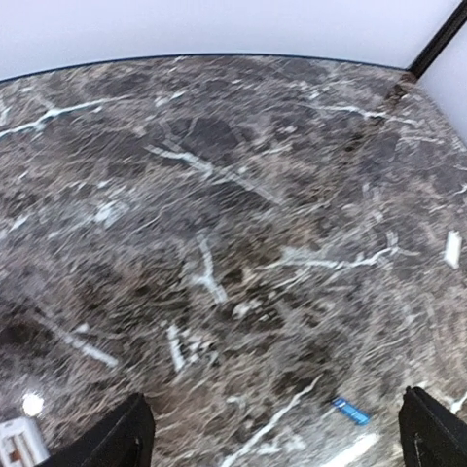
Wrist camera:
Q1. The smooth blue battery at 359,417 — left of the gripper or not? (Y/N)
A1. N

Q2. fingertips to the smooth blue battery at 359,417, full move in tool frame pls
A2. right: 0.083 m, down: 0.189 m, forward: 0.124 m

